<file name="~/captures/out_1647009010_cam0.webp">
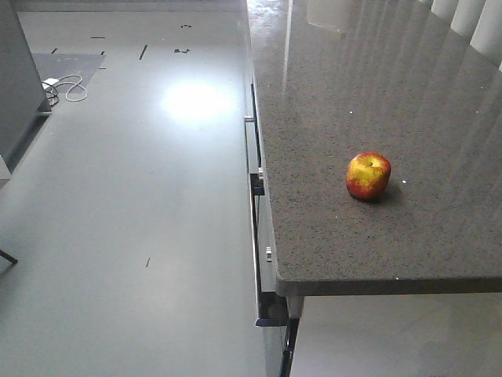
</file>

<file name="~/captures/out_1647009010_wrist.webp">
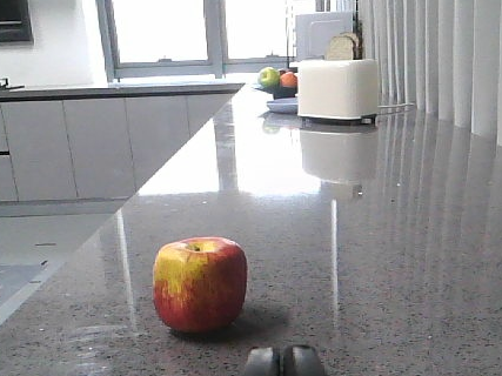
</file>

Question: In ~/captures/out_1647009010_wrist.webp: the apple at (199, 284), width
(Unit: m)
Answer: 0.069m

